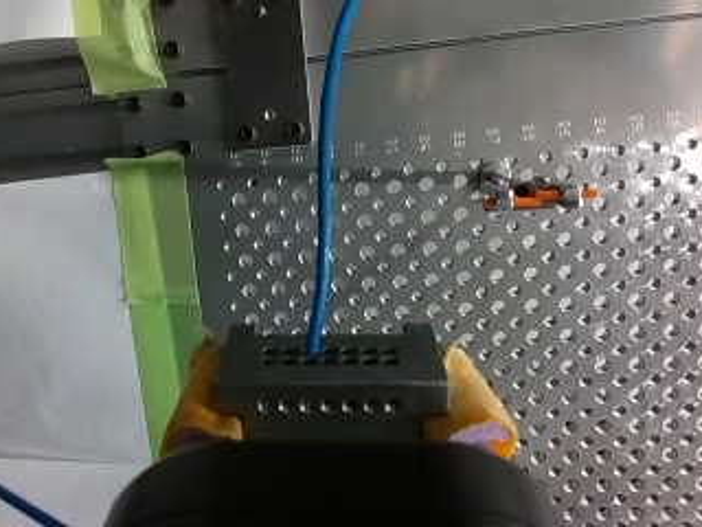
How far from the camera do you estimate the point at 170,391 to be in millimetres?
450

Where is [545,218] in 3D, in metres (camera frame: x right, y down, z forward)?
(0.117, -0.027, 0.406)

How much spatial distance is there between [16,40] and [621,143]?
375 mm

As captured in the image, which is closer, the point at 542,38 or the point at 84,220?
the point at 542,38

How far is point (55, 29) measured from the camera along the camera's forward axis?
40.8 cm

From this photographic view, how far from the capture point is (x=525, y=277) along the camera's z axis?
1.366 feet

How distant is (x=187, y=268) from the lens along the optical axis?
434 mm

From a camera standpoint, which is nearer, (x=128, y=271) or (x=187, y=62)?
(x=187, y=62)

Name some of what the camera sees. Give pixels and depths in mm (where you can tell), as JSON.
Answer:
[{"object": "connector", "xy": [330, 363]}, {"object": "table", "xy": [619, 330], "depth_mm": 413}]

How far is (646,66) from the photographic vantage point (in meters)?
0.388

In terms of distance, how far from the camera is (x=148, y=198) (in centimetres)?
42.8

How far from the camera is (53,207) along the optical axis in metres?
0.437

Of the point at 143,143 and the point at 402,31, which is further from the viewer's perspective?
the point at 143,143

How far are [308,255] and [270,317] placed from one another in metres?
0.048

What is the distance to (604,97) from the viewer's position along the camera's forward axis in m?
0.393

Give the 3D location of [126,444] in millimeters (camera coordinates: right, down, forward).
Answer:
(-160, 129, 461)

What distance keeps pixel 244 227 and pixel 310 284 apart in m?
0.057

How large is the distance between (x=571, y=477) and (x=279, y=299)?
0.221 meters
